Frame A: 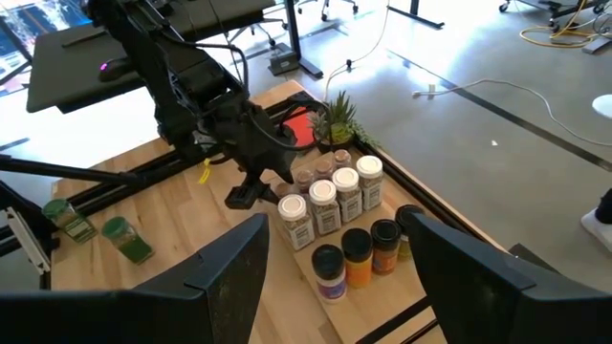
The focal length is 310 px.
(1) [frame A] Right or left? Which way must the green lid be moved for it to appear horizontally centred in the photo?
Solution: right
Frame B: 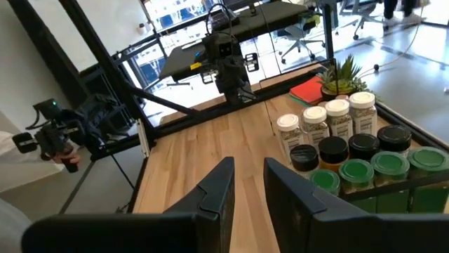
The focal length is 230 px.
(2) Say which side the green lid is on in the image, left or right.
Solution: right
